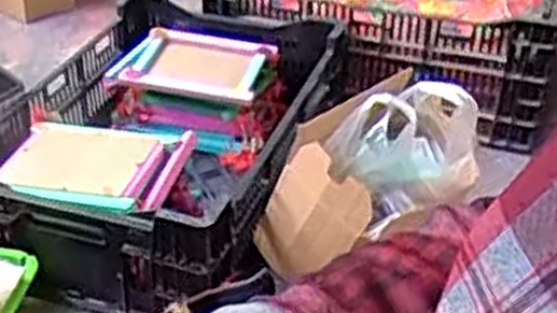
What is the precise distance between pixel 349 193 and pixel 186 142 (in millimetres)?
233

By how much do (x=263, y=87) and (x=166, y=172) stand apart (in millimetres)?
394

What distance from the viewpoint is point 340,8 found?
1451 millimetres

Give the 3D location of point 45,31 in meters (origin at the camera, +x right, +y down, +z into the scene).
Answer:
(-0.520, -0.280, 1.885)

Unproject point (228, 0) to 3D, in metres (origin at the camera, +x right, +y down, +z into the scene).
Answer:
(-0.086, -0.270, 1.482)

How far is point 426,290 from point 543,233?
8.0 cm

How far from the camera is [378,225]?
3.385 ft

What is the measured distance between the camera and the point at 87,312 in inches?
43.38

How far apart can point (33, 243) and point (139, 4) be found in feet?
1.859

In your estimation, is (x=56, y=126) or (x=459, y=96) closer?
(x=459, y=96)

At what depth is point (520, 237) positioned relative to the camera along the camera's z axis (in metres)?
0.261

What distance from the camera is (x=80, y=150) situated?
1.165m

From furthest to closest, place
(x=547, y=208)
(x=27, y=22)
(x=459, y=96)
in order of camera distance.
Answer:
(x=27, y=22) > (x=459, y=96) > (x=547, y=208)

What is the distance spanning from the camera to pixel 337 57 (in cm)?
141.7

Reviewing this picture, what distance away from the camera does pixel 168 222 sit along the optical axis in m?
0.984

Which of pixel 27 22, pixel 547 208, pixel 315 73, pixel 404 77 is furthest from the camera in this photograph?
pixel 27 22

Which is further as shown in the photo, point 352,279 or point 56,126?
point 56,126

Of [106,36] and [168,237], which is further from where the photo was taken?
[106,36]

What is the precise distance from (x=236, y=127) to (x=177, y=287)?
1.384 feet

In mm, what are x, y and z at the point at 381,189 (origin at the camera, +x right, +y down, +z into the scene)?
(134, 44, 1119)

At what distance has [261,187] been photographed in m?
1.132

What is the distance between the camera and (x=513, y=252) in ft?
0.864

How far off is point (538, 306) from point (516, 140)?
4.093 feet
